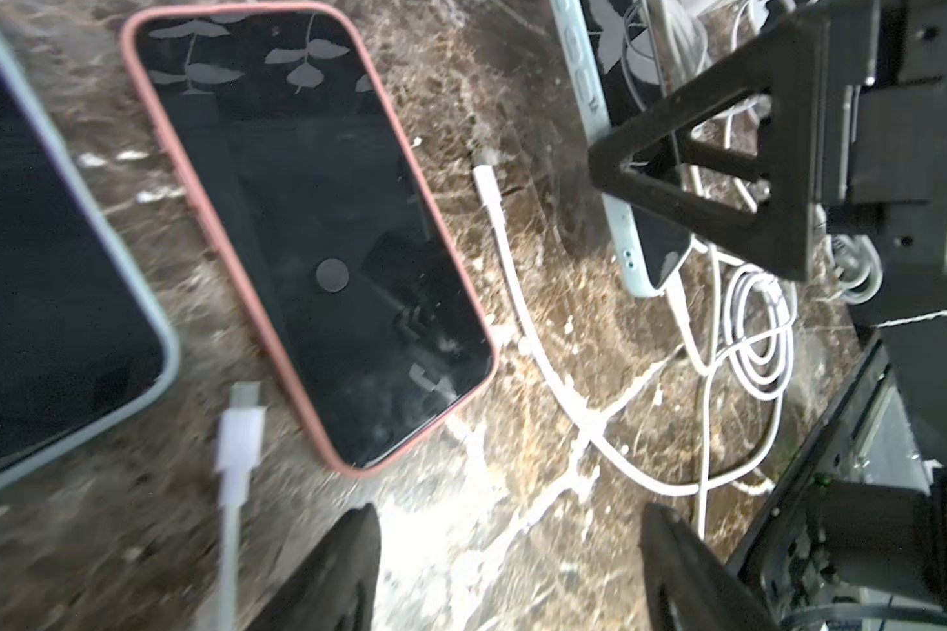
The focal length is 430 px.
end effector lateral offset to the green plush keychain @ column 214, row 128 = can't see any green plush keychain
remaining TCP advance to the pink-cased phone @ column 303, row 226 = 8 cm
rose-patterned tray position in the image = no rose-patterned tray in this image
